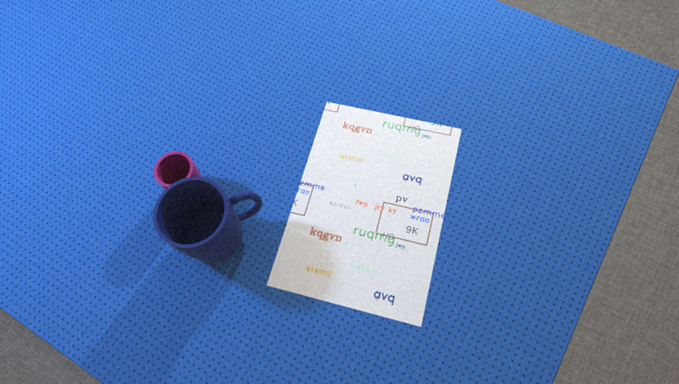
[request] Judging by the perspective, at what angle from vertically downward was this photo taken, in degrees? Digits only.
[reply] 23
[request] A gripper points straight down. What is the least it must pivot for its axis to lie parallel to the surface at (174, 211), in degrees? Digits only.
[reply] 3
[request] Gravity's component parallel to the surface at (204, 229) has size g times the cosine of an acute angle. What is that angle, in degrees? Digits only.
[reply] 90
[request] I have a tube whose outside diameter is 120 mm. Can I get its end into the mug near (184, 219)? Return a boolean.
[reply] false
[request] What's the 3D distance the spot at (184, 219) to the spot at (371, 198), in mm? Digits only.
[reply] 260
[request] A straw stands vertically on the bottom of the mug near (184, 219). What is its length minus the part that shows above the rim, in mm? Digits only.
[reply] 93
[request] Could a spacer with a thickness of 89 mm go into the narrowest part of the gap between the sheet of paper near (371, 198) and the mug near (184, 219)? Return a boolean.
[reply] false
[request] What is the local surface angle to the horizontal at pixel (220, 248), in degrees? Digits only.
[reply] 87
